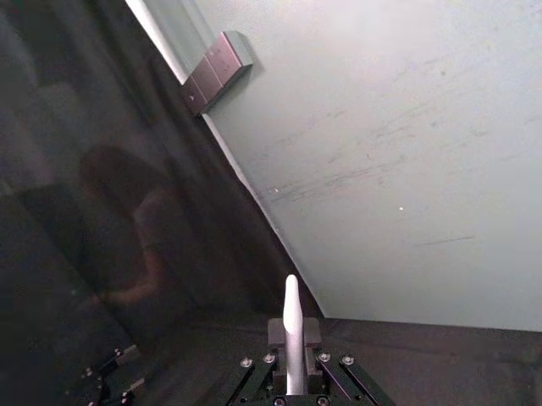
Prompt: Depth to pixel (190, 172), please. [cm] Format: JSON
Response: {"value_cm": 97}

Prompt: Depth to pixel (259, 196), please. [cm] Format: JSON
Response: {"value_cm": 100}

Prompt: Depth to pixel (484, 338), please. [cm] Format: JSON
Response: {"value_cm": 33}

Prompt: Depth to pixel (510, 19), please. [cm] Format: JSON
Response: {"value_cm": 46}

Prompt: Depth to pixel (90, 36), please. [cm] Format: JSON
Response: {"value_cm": 89}

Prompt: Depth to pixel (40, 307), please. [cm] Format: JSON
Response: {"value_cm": 80}

